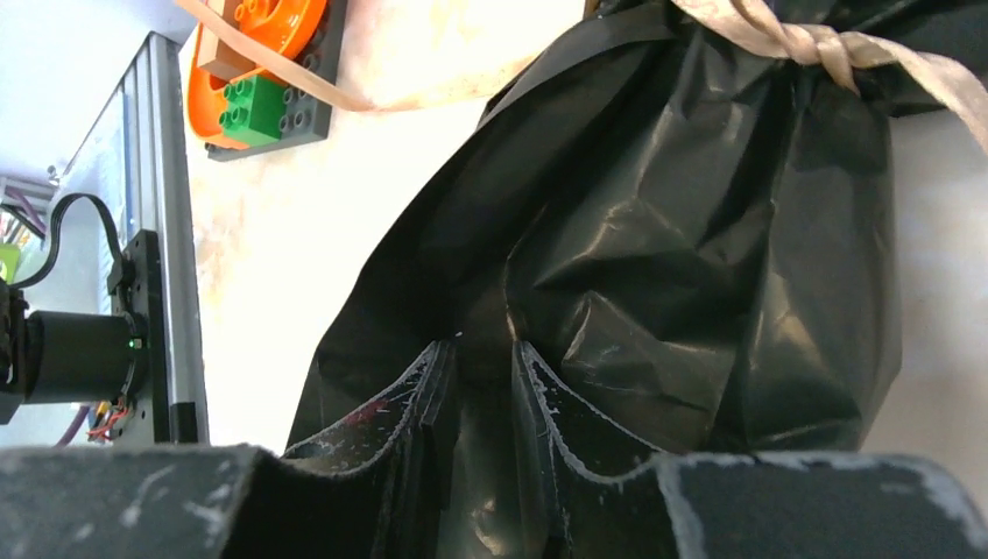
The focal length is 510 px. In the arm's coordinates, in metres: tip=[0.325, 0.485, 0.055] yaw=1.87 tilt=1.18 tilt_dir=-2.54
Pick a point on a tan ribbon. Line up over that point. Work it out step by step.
Tan ribbon: at (859, 49)
Going straight down, the gripper lands at: (512, 355)
Offset right in the picture ≈ 0.100 m
Offset up in the picture ≈ 0.064 m
Picture right, in the arm's axes = (cos(yaw), sin(yaw)) = (cos(1.87), sin(1.87)) = (-0.295, 0.956)
Picture up, in the arm's axes = (-sin(yaw), cos(yaw)) = (-0.956, -0.295)
Move = offset right × picture right + offset up × picture up = 0.100 × (-0.295, 0.956) + 0.064 × (-0.956, -0.295) = (-0.091, 0.077) m
Goal = tip + move = (0.325, 0.485) + (-0.091, 0.077) = (0.234, 0.562) m
Distance to move = √((-0.091)² + 0.077²) = 0.119 m
Lined up already (within 0.02 m)? 0.119 ≥ 0.02, so no
